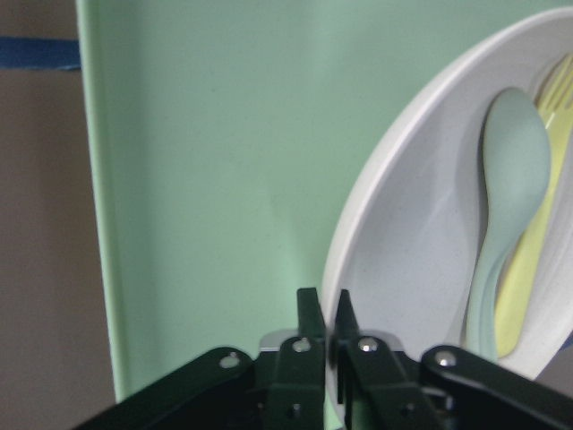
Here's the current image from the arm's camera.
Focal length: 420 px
How far away does the spot at pixel <74, 392> sit from the point where this was shot, in inches? -> 7.5
Could you estimate how far the spot at pixel <23, 408> is from the camera, in inches? -> 7.1
Which is closer: the spot at pixel <192, 361>, the spot at pixel <535, 178>? -> spot at pixel <192, 361>
Tell me how far into the scene the spot at pixel <140, 189> sits, measured from the camera. Give it in inches. -> 7.2
Find which of the spot at pixel <4, 294> and the spot at pixel <332, 267> lies farther from the camera. -> spot at pixel <4, 294>
